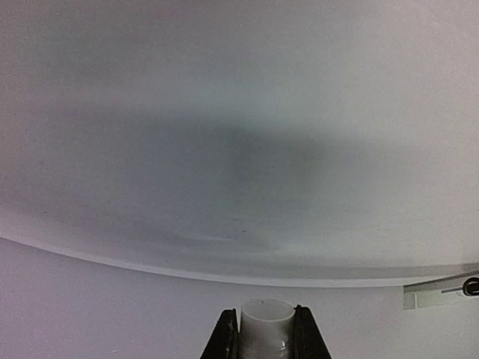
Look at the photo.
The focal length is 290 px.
how much distance between gripper fingers and the small white cap near (265, 331)
Answer in inches. Format: JSON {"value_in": 1.1}
